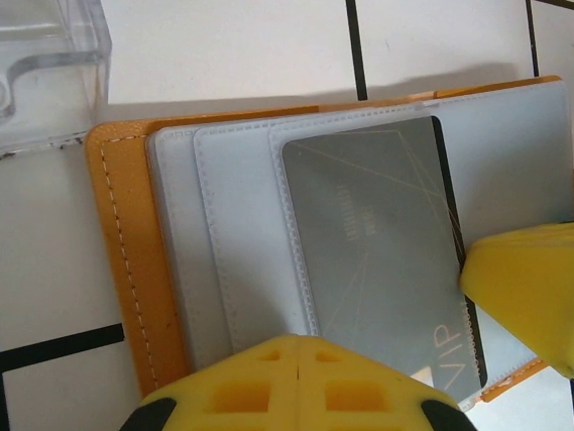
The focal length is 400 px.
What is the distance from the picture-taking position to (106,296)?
0.281 feet

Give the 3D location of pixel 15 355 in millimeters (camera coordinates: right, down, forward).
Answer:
(-53, 27, 78)

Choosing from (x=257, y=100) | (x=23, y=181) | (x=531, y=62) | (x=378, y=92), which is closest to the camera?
(x=23, y=181)

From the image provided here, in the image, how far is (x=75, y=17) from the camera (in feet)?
0.276

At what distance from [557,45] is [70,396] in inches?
8.84

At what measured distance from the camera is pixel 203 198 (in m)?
0.085

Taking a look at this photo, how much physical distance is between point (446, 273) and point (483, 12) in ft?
0.350

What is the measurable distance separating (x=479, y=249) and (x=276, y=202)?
0.211ft

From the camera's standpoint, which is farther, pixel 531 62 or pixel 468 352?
pixel 531 62

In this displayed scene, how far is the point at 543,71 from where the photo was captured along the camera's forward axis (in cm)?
17.1

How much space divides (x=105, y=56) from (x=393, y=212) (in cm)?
8.0

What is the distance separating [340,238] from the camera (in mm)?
100

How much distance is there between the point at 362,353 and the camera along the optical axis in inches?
4.03

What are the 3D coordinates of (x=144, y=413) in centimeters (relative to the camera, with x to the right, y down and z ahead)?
(-2.2, 3.0, 6.2)

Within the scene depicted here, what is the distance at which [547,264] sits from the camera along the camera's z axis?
9.7cm

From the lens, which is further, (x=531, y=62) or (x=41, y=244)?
(x=531, y=62)

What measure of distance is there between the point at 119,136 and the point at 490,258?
3.96 inches

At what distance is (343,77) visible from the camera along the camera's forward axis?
11.8 centimetres

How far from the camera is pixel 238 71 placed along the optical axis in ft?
0.335

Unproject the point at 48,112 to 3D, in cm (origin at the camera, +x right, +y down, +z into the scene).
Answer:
(-4.8, -2.1, 8.1)

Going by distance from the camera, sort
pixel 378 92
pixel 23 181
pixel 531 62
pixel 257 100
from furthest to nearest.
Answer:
pixel 531 62 > pixel 378 92 > pixel 257 100 > pixel 23 181

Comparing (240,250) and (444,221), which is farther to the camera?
(444,221)

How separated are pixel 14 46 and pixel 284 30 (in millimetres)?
64
